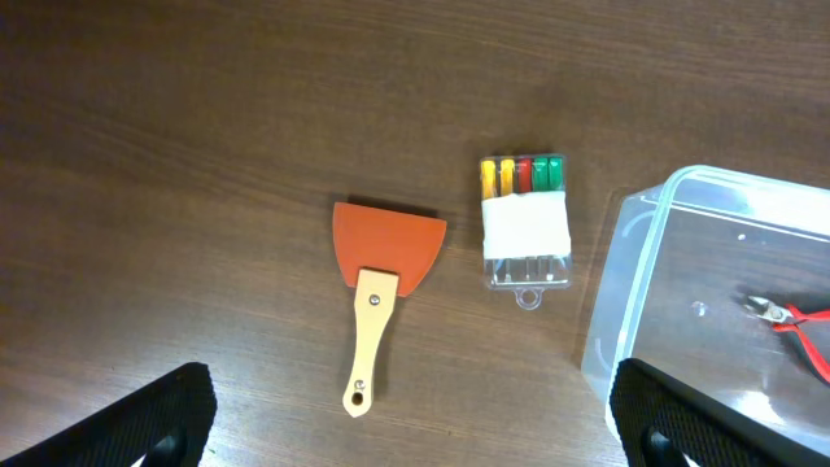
Quick one: depth of the red handle near (x=782, y=328)? A rough figure will do.
Answer:
The red handle near (x=782, y=328) sits about 35 centimetres away.
Would lining up on the red handle near (x=782, y=328) mean heading right? Yes or no?
Answer:
yes
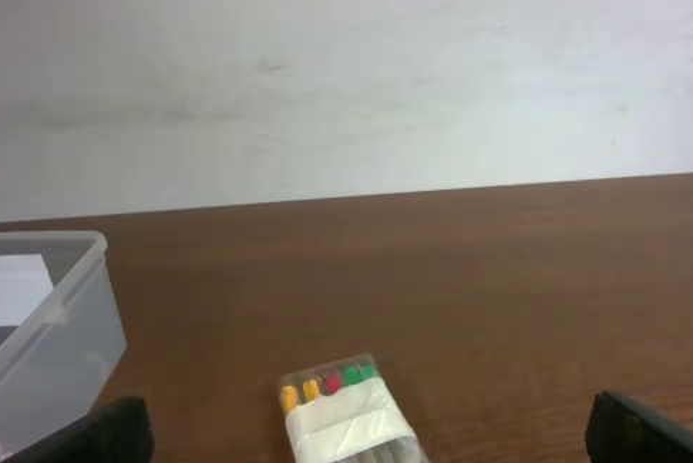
Quick one: depth of the box near (x=27, y=332)? A rough figure will do.
Answer:
The box near (x=27, y=332) sits about 24 centimetres away.
Would lining up on the box near (x=27, y=332) mean heading right? Yes or no?
Answer:
no
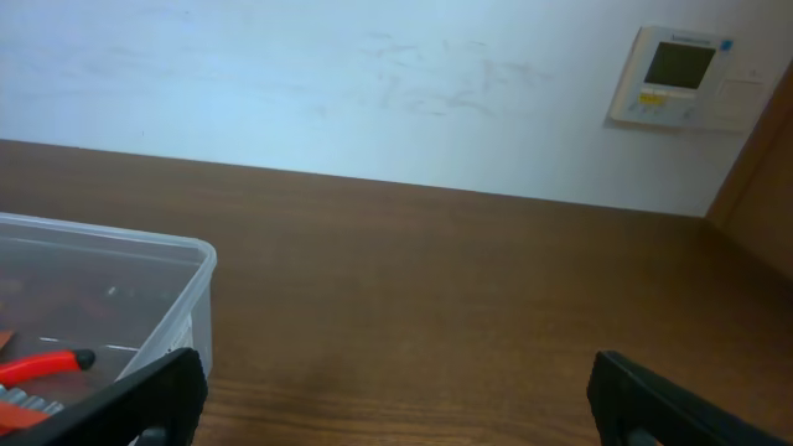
Quick one: depth of the box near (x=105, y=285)? A rough figure will do.
Answer:
The box sits about 27 centimetres away.
Would lining up on the box mean heading right? Yes or no?
Answer:
no
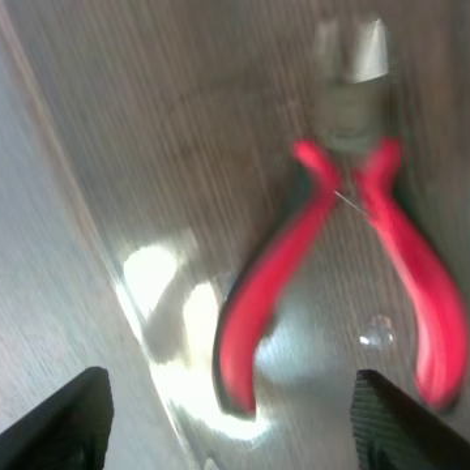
Quick one: depth of the red handle near (x=427, y=280)? A rough figure will do.
Answer:
The red handle near (x=427, y=280) sits about 12 centimetres away.
Would lining up on the red handle near (x=427, y=280) mean heading right? Yes or no?
Answer:
yes
